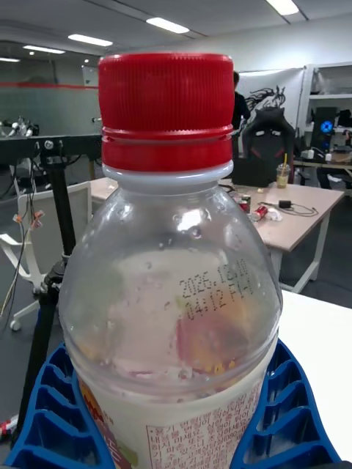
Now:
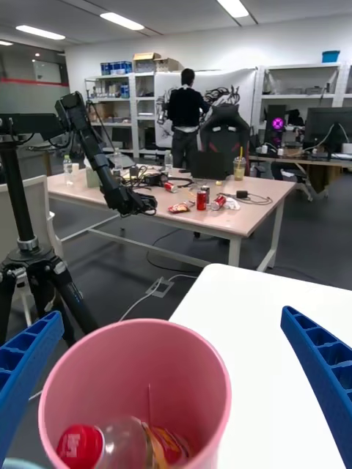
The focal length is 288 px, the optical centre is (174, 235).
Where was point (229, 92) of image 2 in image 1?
[274, 93]
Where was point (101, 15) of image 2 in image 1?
[147, 21]
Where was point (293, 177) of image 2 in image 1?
[341, 183]
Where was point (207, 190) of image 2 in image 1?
[248, 199]
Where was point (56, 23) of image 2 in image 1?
[105, 31]
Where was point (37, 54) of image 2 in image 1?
[86, 60]
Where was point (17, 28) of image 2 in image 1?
[69, 37]
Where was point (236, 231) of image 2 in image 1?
[277, 245]
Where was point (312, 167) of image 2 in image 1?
out of view
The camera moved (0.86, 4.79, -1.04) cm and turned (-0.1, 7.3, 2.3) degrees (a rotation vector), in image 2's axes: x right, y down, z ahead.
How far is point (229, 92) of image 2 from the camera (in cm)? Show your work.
In image 1: (274, 93)
Lens distortion: small
With the camera's turn undone = (274, 93) rotated by (0.1, -7.3, -2.3) degrees = (229, 94)
Shift in y = 94 - 92 = 2 px, too small to triangulate
Depth by eye: about 543.5 cm
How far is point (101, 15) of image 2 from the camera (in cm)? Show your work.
In image 1: (147, 21)
Lens distortion: too large to triangulate
Depth by eye: about 537.1 cm
